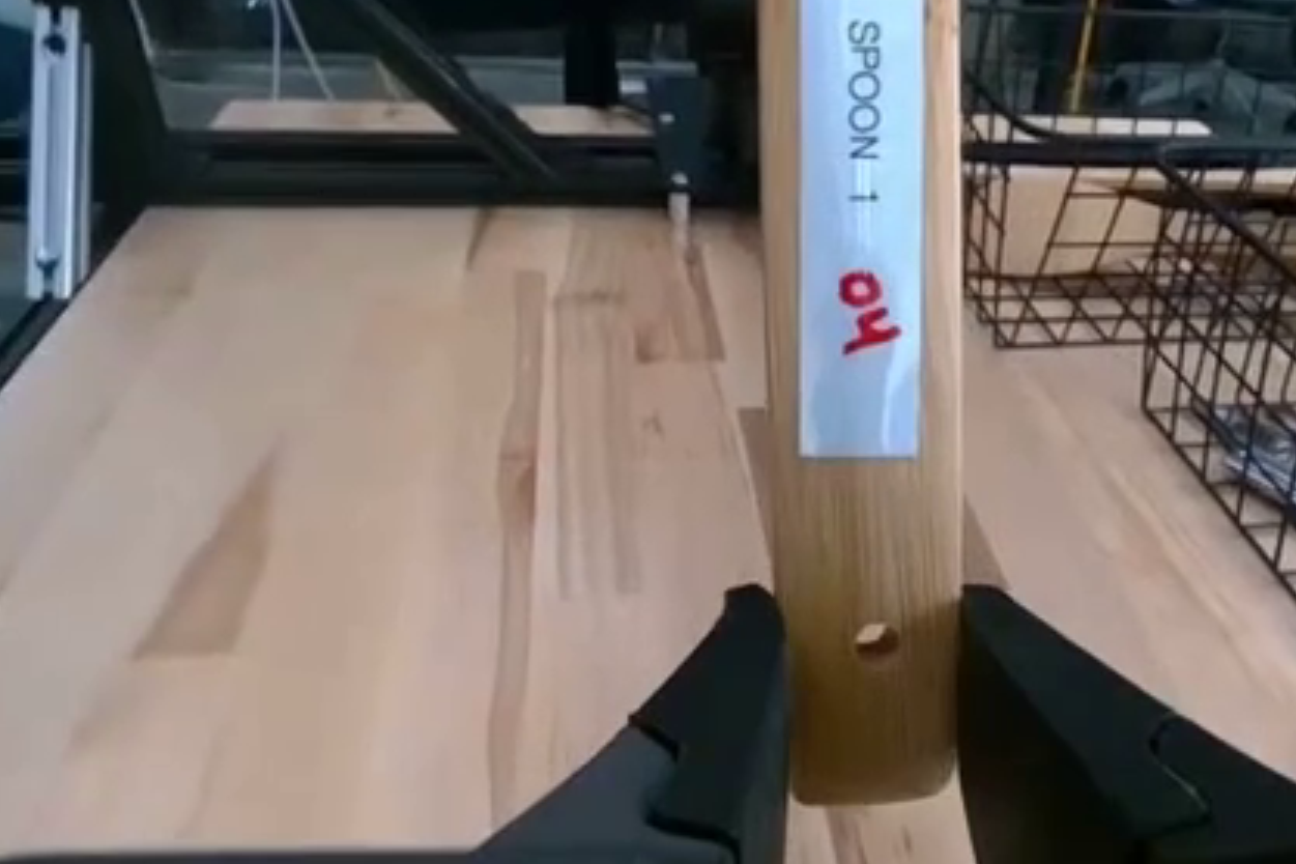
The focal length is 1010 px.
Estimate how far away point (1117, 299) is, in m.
0.579
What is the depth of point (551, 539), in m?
0.384
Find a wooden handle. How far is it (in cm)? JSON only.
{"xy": [865, 511], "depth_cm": 9.9}
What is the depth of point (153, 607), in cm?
34.0
